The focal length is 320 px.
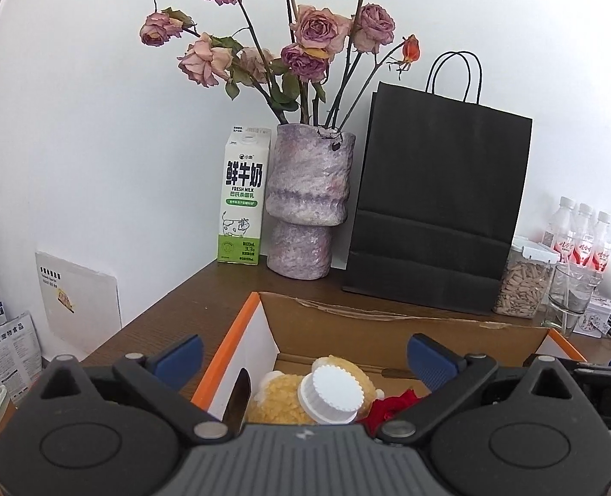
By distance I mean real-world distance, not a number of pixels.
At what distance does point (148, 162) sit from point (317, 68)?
459 mm

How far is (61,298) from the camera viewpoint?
32.37 inches

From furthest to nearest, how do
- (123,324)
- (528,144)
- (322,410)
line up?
(123,324), (528,144), (322,410)

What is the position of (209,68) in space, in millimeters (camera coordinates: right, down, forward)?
(-122, -229, 351)

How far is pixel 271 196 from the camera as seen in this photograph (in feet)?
1.64

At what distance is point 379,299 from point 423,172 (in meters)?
0.20

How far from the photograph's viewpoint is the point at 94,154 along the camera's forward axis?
66.4 centimetres

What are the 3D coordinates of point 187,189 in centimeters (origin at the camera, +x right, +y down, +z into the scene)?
(-24.8, -12.5, 63.8)

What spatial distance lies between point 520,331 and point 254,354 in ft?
0.90

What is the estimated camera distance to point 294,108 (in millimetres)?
444

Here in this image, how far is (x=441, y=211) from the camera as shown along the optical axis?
0.45 meters

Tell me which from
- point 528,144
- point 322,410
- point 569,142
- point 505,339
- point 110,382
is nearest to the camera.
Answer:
point 110,382

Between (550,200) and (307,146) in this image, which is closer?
(307,146)

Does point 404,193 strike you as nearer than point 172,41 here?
Yes

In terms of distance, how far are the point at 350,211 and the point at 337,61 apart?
25.9 cm

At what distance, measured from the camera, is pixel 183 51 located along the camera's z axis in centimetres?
56.0

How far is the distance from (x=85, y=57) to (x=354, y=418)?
97.8 cm

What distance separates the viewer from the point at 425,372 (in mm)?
115

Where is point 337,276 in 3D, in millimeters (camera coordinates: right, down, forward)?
(56, 50, 552)

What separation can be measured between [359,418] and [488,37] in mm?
654

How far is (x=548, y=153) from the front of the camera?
0.47 m

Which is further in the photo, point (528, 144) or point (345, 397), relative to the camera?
point (528, 144)

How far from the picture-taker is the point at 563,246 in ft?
1.50
